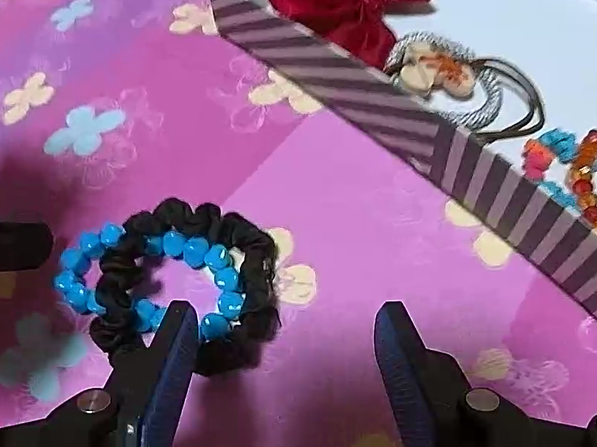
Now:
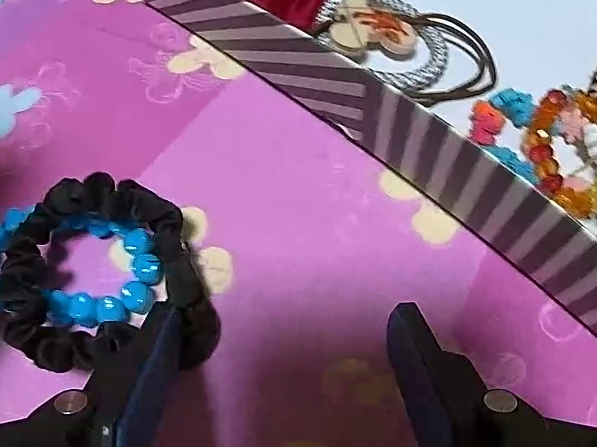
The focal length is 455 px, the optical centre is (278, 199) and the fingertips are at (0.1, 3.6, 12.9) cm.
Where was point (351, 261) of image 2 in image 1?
[419, 279]
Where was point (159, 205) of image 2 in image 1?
[252, 225]
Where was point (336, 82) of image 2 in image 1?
[407, 121]
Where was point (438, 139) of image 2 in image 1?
[500, 175]
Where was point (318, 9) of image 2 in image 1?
[387, 52]
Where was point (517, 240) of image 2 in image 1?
[562, 263]
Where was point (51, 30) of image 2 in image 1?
[129, 56]
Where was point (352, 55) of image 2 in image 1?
[420, 96]
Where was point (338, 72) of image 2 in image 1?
[410, 112]
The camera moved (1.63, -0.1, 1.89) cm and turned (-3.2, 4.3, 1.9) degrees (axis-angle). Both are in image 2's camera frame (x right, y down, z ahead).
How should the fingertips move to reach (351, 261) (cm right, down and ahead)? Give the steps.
In image 1: (419, 279)
Lens distortion: too large to triangulate
Depth ≈ 13.7 cm
Right of the camera = (x - centre x) · depth / focal length = (351 - 278) · 13.7 / 455 = 2.2 cm
Down from the camera = (y - centre y) · depth / focal length = (261 - 199) · 13.7 / 455 = 1.9 cm
Offset = (right, down, depth) - fingertips = (2.2, 1.9, 13.7) - (0.1, 3.6, 12.9) = (2.1, -1.7, 0.8) cm
Between the fingers? maybe
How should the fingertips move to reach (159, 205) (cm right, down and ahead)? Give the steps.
In image 1: (252, 225)
Lens distortion: small
Without the rotation = (252, 225) rotated by (3.2, -4.3, -1.9) degrees = (218, 201)
Disparity in x = 218 - 159 = 59 px
Pixels from centre = 218 - 278 = -60 px
Depth = (focal length · move right - pixels from centre · move ahead) / disparity = (455 · 1.63 - (-60) · 1.89) / 59 = (741.65 - (-113.4)) / 59 = 855.05 / 59 = 14.5 cm
Right of the camera = (x - centre x) · depth / focal length = (159 - 278) · 14.5 / 455 = -3.8 cm
Down from the camera = (y - centre y) · depth / focal length = (205 - 199) · 14.5 / 455 = 0.2 cm
Offset = (right, down, depth) - fingertips = (-3.8, 0.2, 14.5) - (0.1, 3.6, 12.9) = (-3.9, -3.4, 1.6) cm
Between the fingers? no
